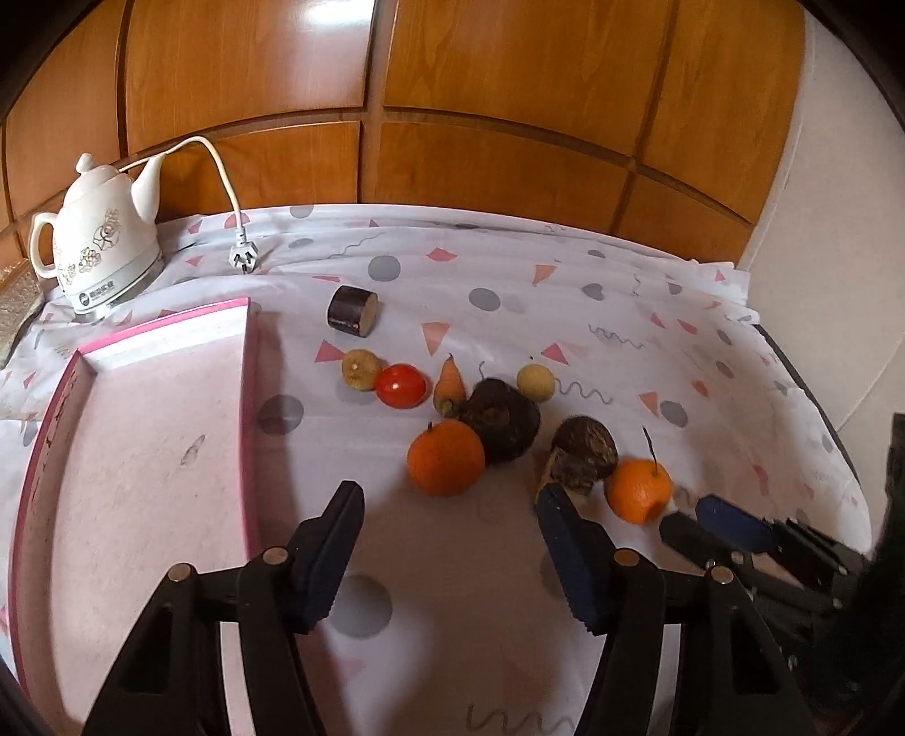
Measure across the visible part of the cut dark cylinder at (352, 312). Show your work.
Real size ≈ 3.4 cm
Opposite edges: (346, 333), (361, 288)
Apparent size = √((361 - 346)² + (333 - 288)²) = 47 px
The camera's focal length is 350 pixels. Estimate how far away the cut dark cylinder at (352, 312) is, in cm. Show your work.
Distance = focal length · real size / apparent size = 350 · 3.4 / 47 = 25.3 cm
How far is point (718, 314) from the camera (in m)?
0.417
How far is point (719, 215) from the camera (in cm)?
44.0
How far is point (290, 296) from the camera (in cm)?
26.7
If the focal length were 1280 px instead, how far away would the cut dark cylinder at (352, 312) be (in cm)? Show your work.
Distance = focal length · real size / apparent size = 1280 · 3.4 / 47 = 92.6 cm
